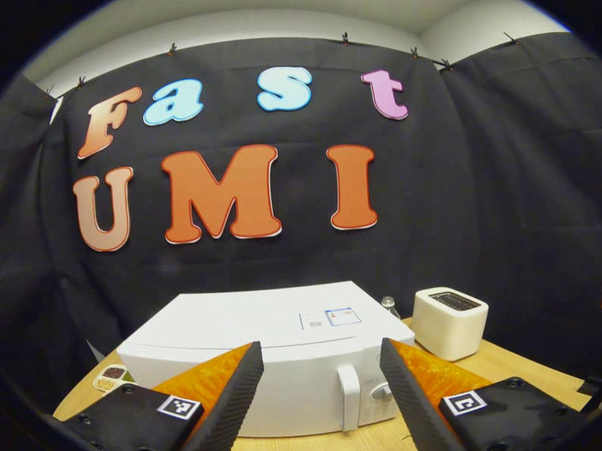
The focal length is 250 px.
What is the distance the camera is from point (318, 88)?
27.96 inches

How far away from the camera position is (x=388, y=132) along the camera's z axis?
0.752m

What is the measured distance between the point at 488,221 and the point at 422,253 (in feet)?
0.955

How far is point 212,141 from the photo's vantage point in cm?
67.5

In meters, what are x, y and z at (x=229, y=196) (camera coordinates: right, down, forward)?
(-0.211, -0.099, 0.689)

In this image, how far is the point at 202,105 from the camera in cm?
66.6

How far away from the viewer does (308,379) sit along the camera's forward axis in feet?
0.741

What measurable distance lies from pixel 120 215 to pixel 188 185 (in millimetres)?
274

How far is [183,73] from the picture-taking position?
25.61 inches

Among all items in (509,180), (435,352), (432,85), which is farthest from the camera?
(432,85)

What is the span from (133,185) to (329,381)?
79.1cm

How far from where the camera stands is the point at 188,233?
681 mm

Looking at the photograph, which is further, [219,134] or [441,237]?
[441,237]

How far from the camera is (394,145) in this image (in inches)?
29.86

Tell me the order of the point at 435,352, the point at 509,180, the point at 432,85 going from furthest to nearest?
the point at 432,85, the point at 509,180, the point at 435,352

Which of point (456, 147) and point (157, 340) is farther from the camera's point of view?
point (456, 147)

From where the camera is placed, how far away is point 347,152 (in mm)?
726

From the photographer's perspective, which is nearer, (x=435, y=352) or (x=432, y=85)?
(x=435, y=352)

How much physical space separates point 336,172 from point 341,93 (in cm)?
34.0

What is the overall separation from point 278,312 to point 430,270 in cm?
66.7

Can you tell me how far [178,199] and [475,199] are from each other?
3.442 ft

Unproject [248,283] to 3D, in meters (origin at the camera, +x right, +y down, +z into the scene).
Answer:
(-0.166, 0.204, 0.725)

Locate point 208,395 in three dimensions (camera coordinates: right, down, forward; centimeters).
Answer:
(-4.3, 8.3, 7.5)
